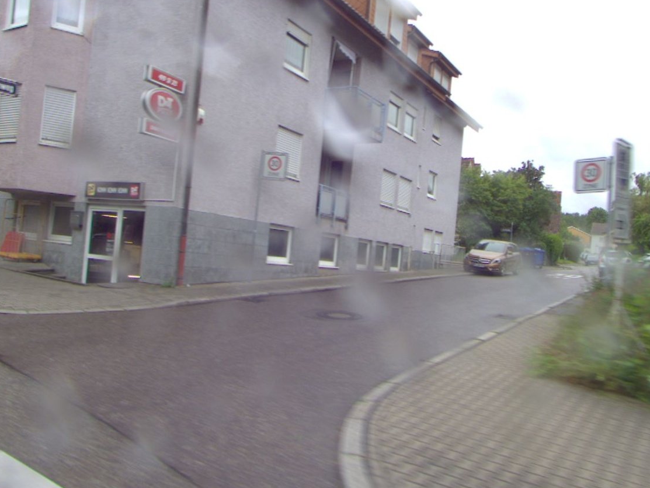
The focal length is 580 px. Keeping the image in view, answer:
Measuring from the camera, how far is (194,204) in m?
12.8

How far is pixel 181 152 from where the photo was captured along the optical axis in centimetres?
1245

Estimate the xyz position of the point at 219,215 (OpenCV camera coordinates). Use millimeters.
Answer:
(-2503, -640, 13489)

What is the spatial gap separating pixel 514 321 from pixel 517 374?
454 cm

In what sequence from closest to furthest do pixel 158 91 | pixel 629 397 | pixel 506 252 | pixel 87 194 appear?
pixel 629 397 → pixel 158 91 → pixel 87 194 → pixel 506 252

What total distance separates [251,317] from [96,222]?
6372 mm

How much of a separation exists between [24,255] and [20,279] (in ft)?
11.1

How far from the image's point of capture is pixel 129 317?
362 inches

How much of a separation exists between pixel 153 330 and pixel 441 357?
4032 millimetres

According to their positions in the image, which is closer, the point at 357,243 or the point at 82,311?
the point at 82,311

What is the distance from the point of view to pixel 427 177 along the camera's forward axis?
28.4 meters

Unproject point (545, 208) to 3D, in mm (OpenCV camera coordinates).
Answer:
(15876, -2413, 42135)

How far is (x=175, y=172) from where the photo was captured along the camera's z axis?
1248cm

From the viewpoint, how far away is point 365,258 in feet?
67.0

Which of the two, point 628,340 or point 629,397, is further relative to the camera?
point 628,340

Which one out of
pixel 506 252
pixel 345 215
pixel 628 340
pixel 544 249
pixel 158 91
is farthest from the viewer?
pixel 544 249

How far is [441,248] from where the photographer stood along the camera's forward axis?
1083 inches

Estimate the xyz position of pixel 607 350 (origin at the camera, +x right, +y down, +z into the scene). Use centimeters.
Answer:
(327, 119, 679)

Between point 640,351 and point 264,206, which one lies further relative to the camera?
point 264,206

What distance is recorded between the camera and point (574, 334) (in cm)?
794

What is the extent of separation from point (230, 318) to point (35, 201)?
28.4 ft

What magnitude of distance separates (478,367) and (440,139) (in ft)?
77.5

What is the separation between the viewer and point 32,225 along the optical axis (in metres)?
15.1
